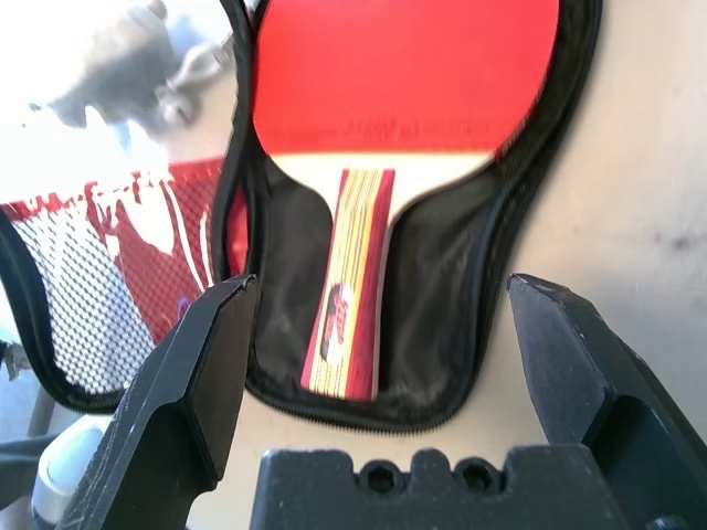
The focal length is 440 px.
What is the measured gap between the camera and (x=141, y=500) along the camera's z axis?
2.61 inches

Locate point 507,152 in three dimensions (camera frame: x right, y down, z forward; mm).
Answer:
(66, -46, 177)

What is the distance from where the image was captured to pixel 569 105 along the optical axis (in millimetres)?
174

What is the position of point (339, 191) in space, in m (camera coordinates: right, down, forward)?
(-0.003, -0.033, 0.195)

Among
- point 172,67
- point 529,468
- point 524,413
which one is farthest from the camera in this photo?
point 172,67

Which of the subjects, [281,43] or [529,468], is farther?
[281,43]

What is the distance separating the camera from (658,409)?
0.08 metres

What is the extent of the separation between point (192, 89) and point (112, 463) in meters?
0.26

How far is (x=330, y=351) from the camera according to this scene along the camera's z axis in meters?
0.18

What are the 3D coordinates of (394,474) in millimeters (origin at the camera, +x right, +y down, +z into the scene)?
(7, 32, 66)

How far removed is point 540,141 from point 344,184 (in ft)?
0.27

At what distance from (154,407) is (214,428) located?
1.9cm

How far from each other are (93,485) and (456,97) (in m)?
0.18

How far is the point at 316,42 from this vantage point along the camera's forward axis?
0.22 meters

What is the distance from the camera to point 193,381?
0.257 feet

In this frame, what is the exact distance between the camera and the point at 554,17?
0.558ft

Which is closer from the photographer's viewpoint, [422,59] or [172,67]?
[422,59]

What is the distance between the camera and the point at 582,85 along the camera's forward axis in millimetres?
175

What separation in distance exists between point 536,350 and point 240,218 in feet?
0.52

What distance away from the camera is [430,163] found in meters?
0.18

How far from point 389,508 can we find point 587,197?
0.16 metres

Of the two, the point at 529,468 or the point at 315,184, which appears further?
the point at 315,184

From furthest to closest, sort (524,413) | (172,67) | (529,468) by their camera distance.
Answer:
(172,67) > (524,413) > (529,468)
